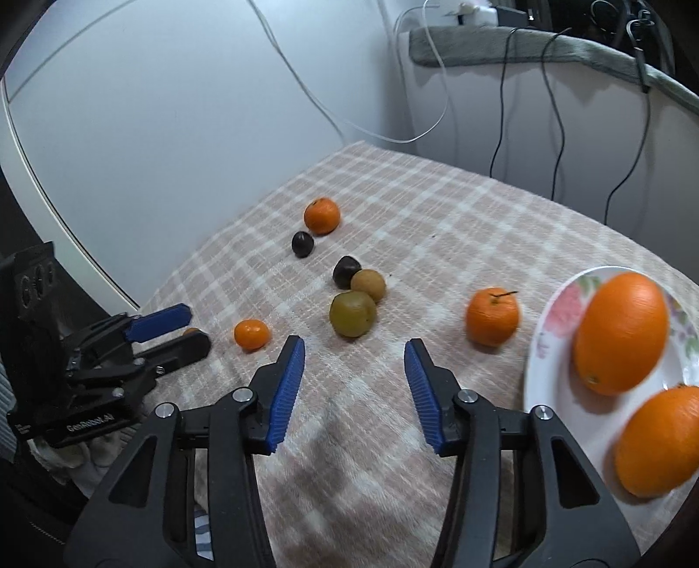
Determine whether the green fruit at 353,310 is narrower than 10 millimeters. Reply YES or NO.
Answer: NO
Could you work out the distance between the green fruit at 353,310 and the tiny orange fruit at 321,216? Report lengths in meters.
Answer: Looks like 0.127 meters.
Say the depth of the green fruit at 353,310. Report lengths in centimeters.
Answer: Depth: 17.6 centimeters.
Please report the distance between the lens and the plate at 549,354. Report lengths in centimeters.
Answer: The camera is 11.8 centimeters from the plate at 549,354.
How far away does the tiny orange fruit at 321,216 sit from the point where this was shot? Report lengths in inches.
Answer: Maybe 10.5 inches.
